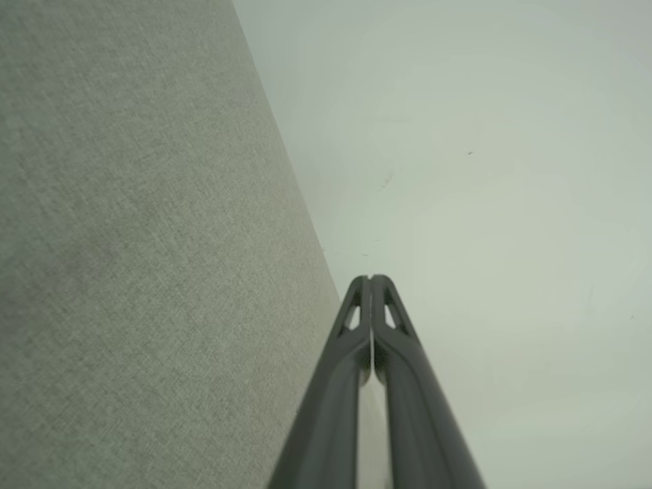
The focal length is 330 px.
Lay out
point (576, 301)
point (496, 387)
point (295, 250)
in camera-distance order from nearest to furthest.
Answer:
point (295, 250), point (576, 301), point (496, 387)

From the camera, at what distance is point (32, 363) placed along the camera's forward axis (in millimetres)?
114

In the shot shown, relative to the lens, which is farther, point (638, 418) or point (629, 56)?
point (638, 418)

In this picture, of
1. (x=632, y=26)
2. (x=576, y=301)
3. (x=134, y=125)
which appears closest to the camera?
(x=134, y=125)

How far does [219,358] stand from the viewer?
0.631 feet

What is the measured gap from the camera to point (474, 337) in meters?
0.81

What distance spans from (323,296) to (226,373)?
200 mm

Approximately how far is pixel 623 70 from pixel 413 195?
41.3cm

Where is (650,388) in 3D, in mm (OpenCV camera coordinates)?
(838, 374, 720)

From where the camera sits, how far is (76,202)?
0.455ft

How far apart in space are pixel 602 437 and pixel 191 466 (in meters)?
1.13

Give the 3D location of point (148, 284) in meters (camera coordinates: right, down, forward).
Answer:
(-0.082, 0.019, 0.161)

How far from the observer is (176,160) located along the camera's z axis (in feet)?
0.65

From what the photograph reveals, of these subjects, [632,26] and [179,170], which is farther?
[632,26]

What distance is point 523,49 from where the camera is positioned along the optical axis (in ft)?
1.69

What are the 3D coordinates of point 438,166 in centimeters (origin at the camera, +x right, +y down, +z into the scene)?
(21.9, -15.3, 62.4)

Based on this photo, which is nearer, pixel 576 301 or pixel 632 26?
pixel 632 26

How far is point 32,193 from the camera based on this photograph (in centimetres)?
12.5

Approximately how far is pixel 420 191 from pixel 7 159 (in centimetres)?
61.6

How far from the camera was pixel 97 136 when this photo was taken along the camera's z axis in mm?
154

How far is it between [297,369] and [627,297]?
2.803 ft

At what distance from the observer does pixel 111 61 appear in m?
0.17

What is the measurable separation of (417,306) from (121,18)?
29.05 inches
